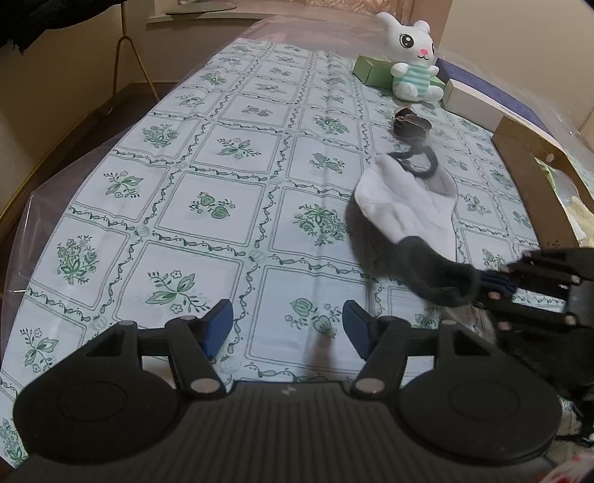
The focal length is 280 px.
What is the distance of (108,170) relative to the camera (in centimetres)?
24.1

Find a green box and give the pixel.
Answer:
(371, 71)

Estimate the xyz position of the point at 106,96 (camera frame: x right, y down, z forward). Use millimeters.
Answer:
(-1006, -769, 1090)

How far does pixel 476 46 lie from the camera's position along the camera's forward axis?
0.917m

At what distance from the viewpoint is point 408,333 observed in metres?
0.089

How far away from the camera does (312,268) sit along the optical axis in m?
0.219

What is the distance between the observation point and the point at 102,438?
0.116 ft

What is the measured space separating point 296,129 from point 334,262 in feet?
0.624

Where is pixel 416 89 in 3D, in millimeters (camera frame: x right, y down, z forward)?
(220, -276, 427)

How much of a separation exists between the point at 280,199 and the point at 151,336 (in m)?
0.191

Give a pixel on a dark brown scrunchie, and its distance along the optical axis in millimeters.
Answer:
(411, 126), 343 millimeters

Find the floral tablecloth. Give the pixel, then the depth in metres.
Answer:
(205, 209), 0.239 metres

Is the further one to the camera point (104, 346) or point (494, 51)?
point (494, 51)

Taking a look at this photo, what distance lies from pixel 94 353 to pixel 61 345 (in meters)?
0.141

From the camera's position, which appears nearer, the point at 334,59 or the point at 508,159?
the point at 508,159

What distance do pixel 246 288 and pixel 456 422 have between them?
0.570 ft

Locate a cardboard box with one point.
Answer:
(537,175)

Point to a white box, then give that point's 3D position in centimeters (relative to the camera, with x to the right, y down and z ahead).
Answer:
[473,99], at (37.0, -29.1, 44.6)

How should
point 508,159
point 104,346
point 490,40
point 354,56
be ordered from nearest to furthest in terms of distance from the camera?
point 104,346 < point 508,159 < point 354,56 < point 490,40

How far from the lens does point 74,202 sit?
211 millimetres

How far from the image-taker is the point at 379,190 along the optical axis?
261 millimetres

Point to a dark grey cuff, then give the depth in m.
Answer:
(435, 273), 0.195 m

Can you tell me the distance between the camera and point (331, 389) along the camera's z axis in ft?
0.197
